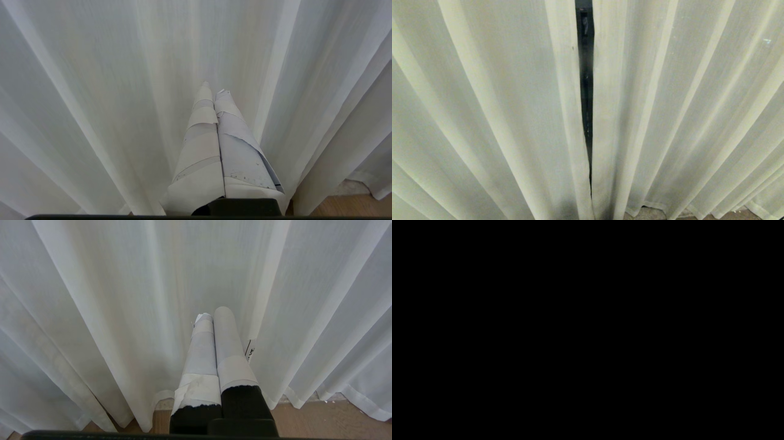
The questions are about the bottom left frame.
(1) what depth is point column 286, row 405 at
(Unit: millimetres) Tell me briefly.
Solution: Relative to the camera, point column 286, row 405 sits at a depth of 854 millimetres.
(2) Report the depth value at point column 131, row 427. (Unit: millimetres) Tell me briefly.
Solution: From where the picture was taken, point column 131, row 427 is about 779 millimetres away.
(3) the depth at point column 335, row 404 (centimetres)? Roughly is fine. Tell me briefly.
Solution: From where the picture was taken, point column 335, row 404 is about 85 centimetres away.
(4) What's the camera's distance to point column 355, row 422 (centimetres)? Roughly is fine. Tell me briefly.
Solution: Looking through the camera, point column 355, row 422 is about 80 centimetres away.
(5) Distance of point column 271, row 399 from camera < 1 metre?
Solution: Yes.
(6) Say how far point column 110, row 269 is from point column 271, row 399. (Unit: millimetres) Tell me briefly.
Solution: The distance from point column 110, row 269 to point column 271, row 399 is 752 millimetres.
